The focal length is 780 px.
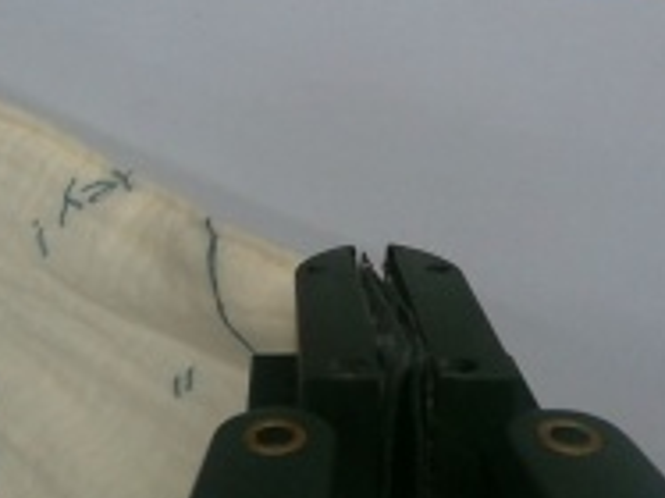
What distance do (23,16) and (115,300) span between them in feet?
0.417

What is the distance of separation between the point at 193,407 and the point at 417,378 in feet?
0.297

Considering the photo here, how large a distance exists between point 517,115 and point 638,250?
0.168 feet

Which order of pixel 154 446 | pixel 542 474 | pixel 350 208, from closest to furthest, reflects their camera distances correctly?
pixel 542 474 → pixel 154 446 → pixel 350 208

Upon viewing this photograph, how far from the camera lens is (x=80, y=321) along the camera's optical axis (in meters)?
0.173

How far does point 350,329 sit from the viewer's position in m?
0.091

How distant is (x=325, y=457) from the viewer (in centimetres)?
7.0

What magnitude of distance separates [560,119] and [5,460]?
0.166 m

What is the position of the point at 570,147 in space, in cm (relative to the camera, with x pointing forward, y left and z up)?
(21.2, -6.4, 2.7)

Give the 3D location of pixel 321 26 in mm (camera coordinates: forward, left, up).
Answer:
(240, 4, 69)

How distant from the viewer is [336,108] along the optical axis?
0.730ft

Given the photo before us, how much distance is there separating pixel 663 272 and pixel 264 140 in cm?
10.9

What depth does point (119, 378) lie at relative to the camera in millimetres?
168

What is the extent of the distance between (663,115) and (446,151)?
0.061m

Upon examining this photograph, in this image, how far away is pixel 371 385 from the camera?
0.265ft

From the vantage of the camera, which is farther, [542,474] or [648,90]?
[648,90]

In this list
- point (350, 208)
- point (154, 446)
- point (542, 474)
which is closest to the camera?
point (542, 474)

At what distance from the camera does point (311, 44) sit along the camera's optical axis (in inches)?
9.30

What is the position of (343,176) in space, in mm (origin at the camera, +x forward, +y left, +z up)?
(209, -3, 20)

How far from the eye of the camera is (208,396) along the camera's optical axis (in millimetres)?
166

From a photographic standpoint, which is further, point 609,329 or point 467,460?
point 609,329

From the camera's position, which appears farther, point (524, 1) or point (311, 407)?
point (524, 1)

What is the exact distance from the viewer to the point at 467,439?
8.1cm
